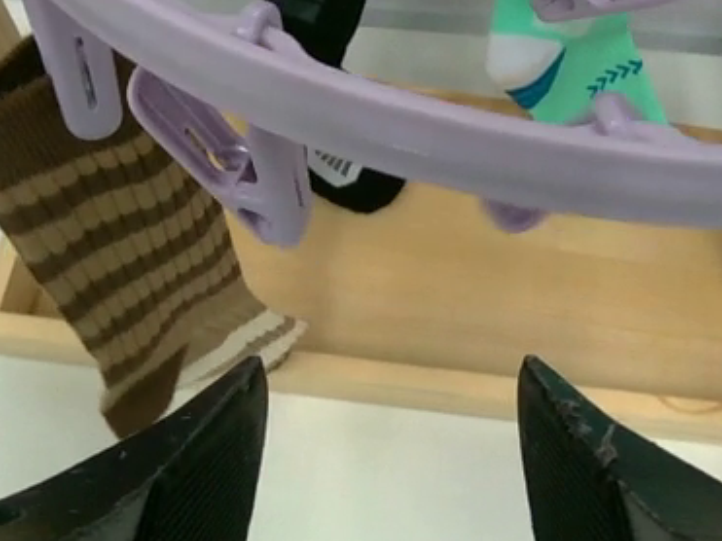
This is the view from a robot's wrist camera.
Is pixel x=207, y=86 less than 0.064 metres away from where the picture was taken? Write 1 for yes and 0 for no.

0

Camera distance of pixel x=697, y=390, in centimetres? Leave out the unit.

54.1

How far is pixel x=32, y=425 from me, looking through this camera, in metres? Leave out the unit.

0.517

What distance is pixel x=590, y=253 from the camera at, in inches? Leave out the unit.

22.9

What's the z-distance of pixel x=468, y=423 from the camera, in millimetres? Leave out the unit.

529

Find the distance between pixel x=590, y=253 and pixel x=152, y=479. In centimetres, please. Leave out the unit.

53.4

